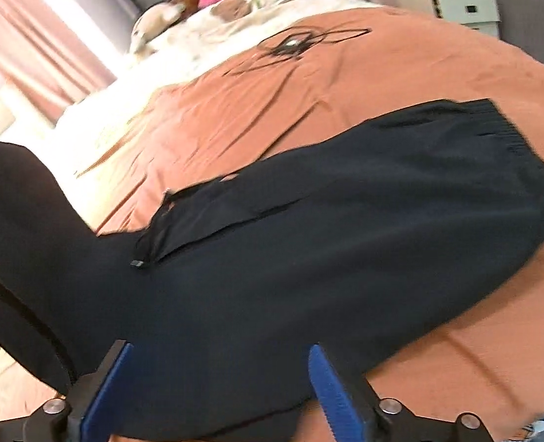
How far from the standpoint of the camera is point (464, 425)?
59mm

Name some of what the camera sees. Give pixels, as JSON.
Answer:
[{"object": "black pants", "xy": [324, 240]}, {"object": "orange bedspread", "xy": [398, 73]}]

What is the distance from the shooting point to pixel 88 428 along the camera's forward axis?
50 millimetres

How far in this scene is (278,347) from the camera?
0.538ft

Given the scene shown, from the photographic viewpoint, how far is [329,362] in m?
0.090

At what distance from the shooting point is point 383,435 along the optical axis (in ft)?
0.187

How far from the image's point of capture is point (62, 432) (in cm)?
4.6
